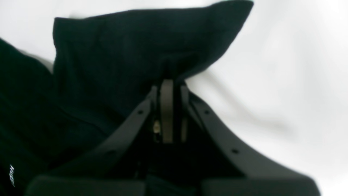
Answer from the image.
the spot at pixel (248, 165) camera distance = 4.9 cm
range to the spot at pixel (130, 133) = 6.6 cm
Euclidean the spot at pixel (248, 165)–the spot at pixel (130, 133) = 4.8 cm
